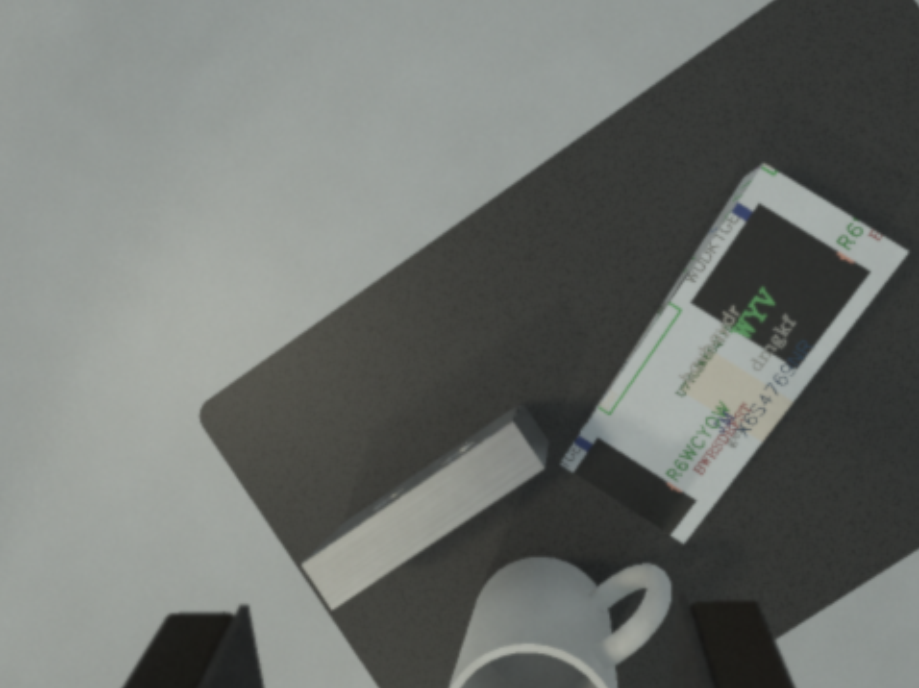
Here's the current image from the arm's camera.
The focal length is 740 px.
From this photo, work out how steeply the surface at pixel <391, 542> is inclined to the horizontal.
Roughly 0°.
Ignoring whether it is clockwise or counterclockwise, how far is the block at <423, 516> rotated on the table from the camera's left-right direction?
Roughly 35°.
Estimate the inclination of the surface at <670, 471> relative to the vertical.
Roughly 77°.
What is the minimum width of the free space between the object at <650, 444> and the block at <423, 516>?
Roughly 10 mm.
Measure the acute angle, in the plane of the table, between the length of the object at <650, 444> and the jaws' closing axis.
Roughly 56°.
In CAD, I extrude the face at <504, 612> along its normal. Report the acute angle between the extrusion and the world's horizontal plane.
Roughly 0°.
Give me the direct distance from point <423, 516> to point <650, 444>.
Roughly 112 mm.
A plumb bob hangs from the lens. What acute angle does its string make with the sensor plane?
Roughly 80°.
